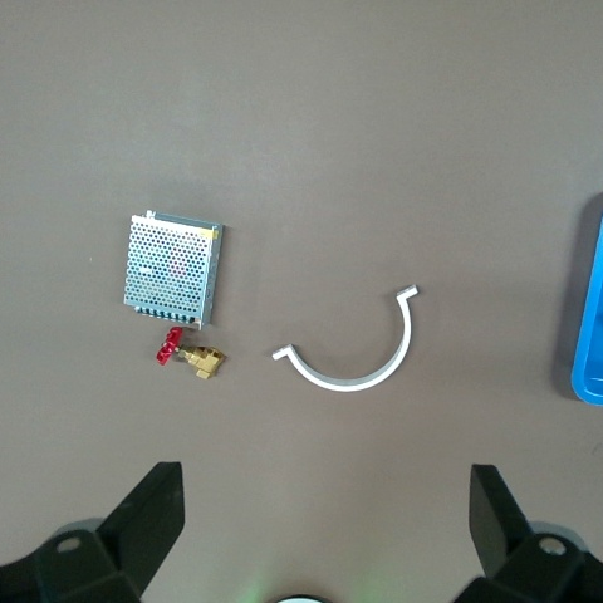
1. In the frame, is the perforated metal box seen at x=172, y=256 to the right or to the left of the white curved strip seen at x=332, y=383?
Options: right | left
left
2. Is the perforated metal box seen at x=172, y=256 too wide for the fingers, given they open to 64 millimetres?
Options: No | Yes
Yes
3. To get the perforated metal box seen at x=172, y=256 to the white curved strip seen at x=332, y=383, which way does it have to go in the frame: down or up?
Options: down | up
down
